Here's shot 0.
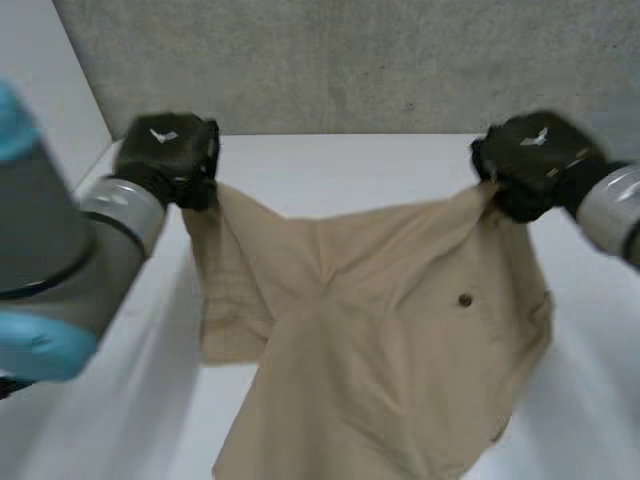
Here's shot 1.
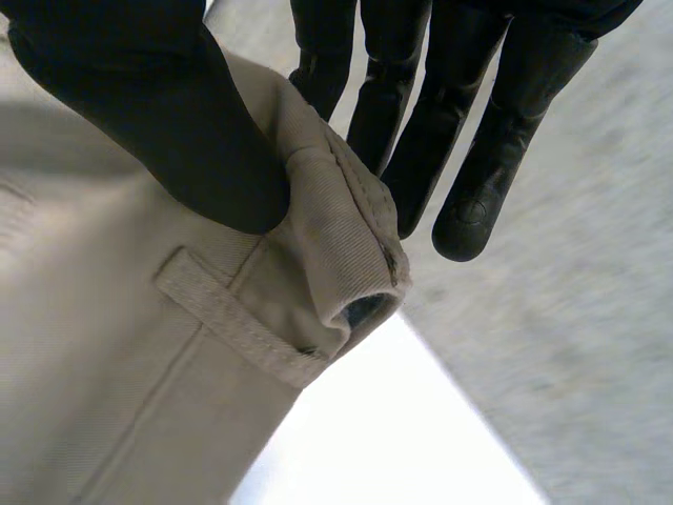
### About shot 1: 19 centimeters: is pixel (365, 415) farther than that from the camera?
yes

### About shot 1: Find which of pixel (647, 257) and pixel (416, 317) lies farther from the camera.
pixel (416, 317)

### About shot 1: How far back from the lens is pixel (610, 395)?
approx. 55.5 centimeters

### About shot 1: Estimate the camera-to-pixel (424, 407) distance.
approx. 54.6 centimeters

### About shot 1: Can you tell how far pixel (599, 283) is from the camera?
approx. 55.8 centimeters

